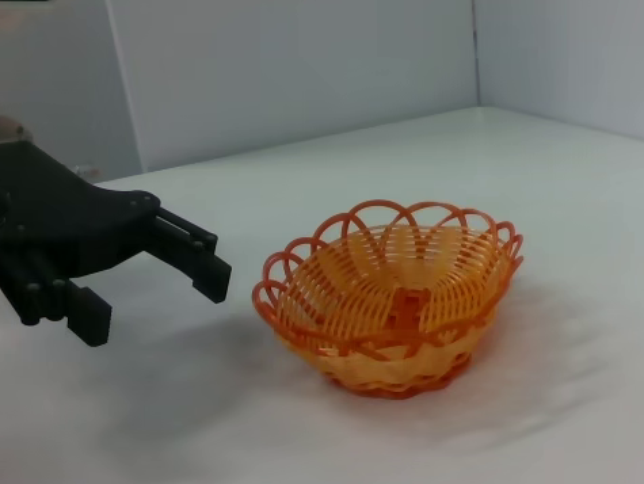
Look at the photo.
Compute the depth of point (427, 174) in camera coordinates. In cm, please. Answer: 71.8 centimeters
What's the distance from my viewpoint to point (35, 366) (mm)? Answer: 457 millimeters
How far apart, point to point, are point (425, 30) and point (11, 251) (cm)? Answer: 64.7 centimeters
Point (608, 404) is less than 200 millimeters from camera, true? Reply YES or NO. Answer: NO
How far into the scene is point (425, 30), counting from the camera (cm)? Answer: 91.7 centimeters
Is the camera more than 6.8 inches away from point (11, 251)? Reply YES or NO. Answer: YES
